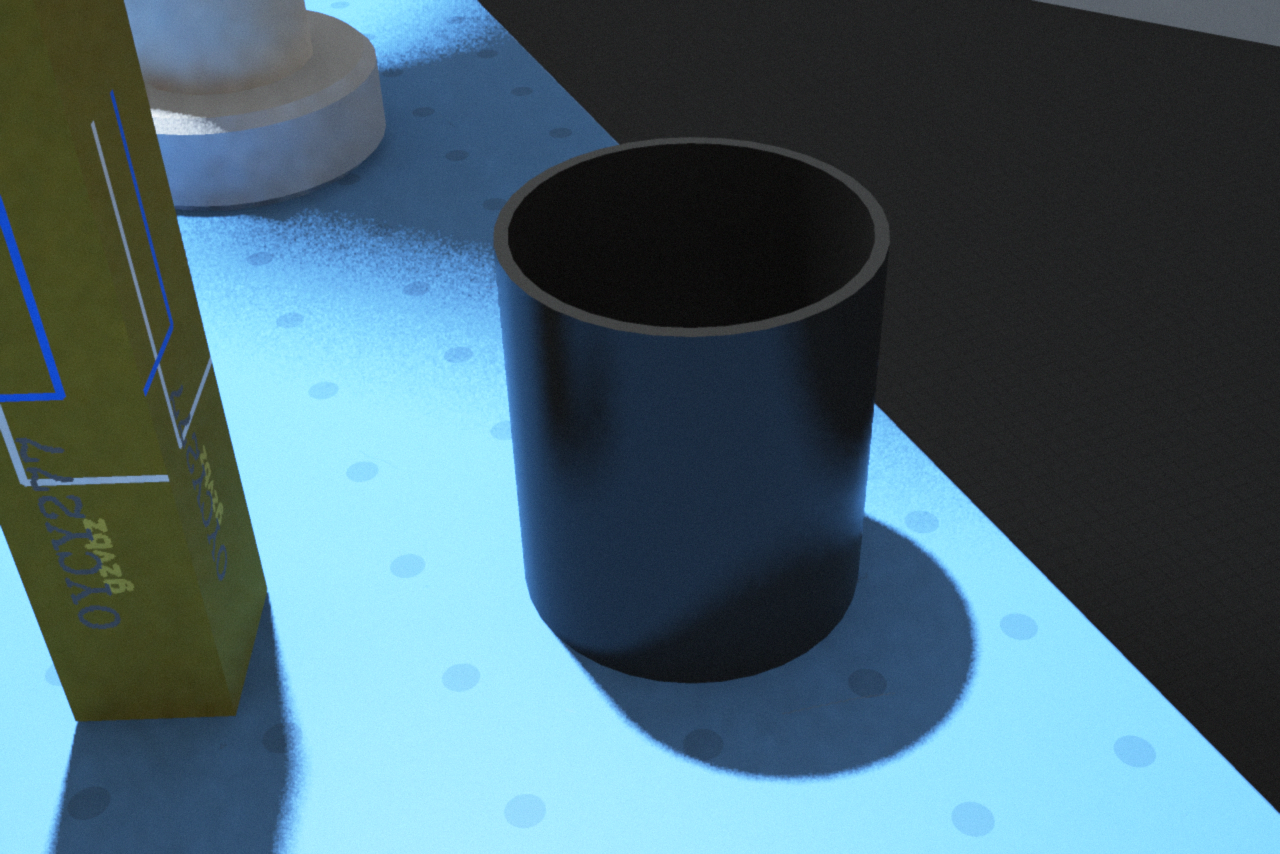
Depth to the mug at pixel [691, 432], please.
[a] 14.2 centimetres [b] 28.6 centimetres [c] 57.8 centimetres [d] 7.0 centimetres
b
camera to the spot at pixel [2, 449] distance pls
[a] 27.7 centimetres [b] 43.3 centimetres [c] 17.7 centimetres
a
The spot at pixel [81, 618] is how far from the camera?
[a] 12.3 centimetres [b] 30.5 centimetres [c] 19.3 centimetres
b
